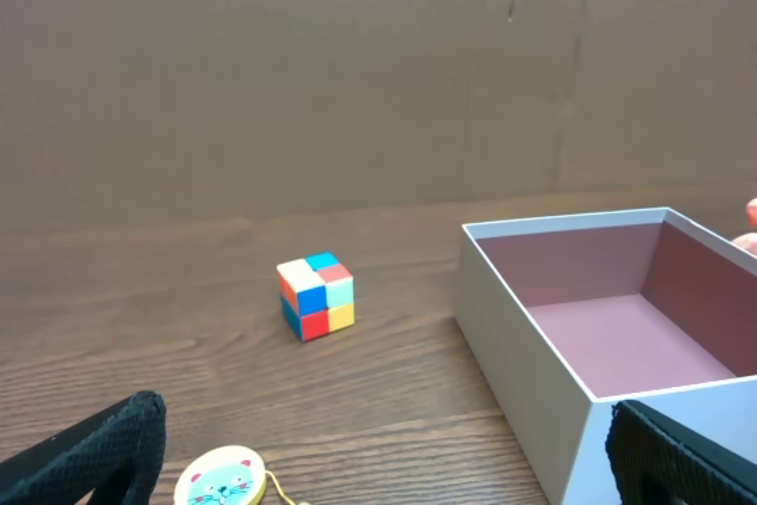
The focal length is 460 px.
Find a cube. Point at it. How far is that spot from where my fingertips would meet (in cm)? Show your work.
Where the fingertips would meet: at (384, 415), depth: about 9.5 cm
Cube: at (314, 278), depth: about 37.1 cm
Forward = object depth - fingertip depth = 37.1 - 9.5 = 27.6 cm
Right of the fingertips: about -6.0 cm
Down from the fingertips: about -1.4 cm
Distance = sqrt(forward^2 + right^2 + down^2) = sqrt(27.6^2 + (-6.0)^2 + (-1.4)^2) = 28.3 cm
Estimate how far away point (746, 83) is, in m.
0.65
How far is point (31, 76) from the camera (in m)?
0.48
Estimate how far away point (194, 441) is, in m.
0.29
